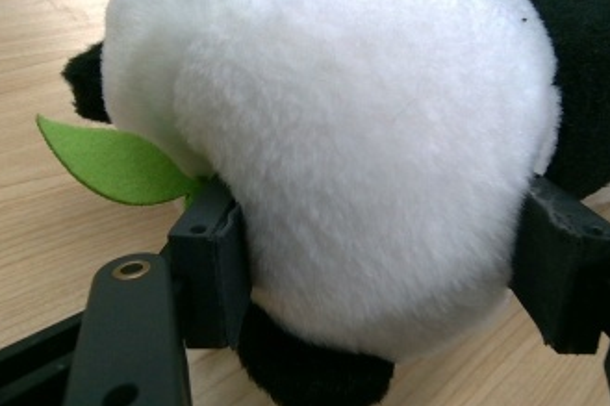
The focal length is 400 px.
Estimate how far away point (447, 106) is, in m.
0.089
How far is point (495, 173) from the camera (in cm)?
8.0
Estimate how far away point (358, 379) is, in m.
0.085
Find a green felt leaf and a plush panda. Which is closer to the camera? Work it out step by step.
Green felt leaf: pixel (114, 162), depth ≈ 12.0 cm
Plush panda: pixel (358, 151), depth ≈ 8.7 cm
Depths: 8.7 < 12.0
Closer: plush panda
